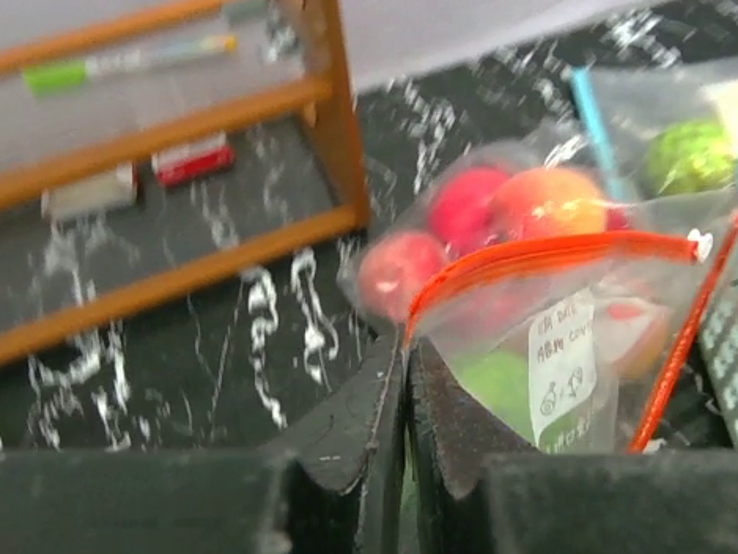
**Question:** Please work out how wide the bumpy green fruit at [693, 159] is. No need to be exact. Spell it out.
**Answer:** six centimetres

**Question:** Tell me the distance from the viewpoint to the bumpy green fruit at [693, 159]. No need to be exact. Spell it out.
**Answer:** forty-seven centimetres

